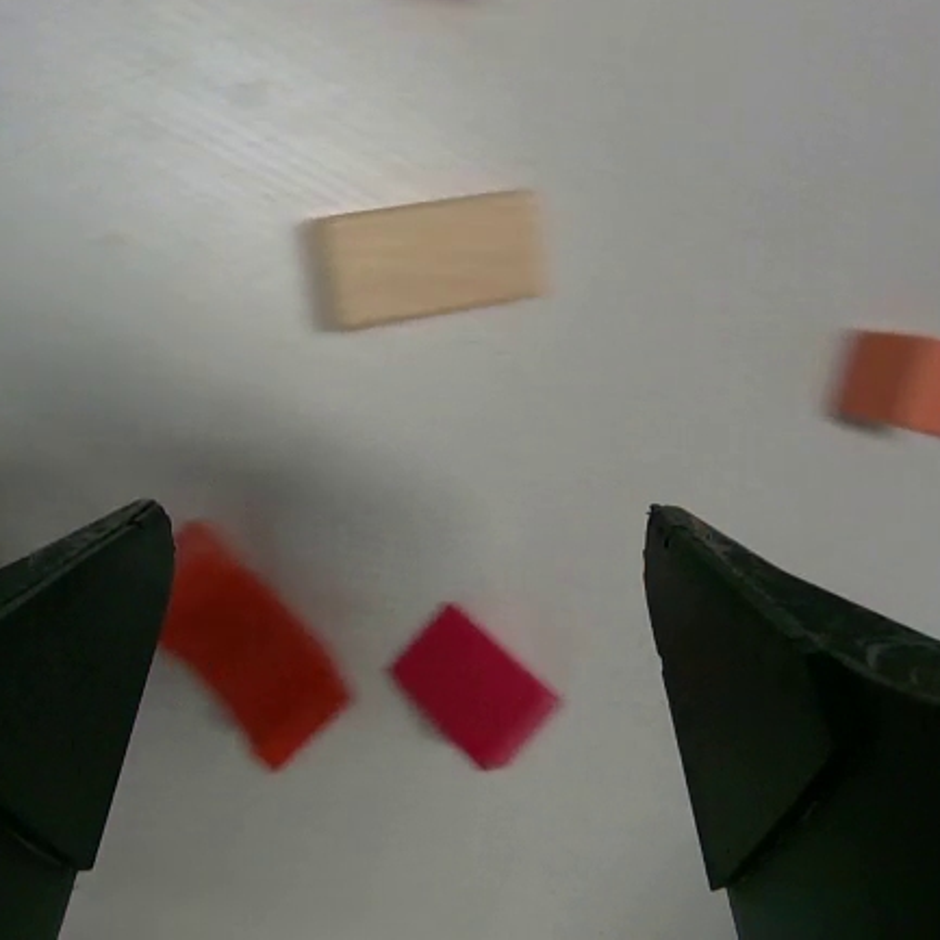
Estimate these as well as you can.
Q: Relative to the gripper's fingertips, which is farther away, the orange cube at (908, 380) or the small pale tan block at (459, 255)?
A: orange cube
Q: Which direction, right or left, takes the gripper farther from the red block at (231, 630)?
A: right
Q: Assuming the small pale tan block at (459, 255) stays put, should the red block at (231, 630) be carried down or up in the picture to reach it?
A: up
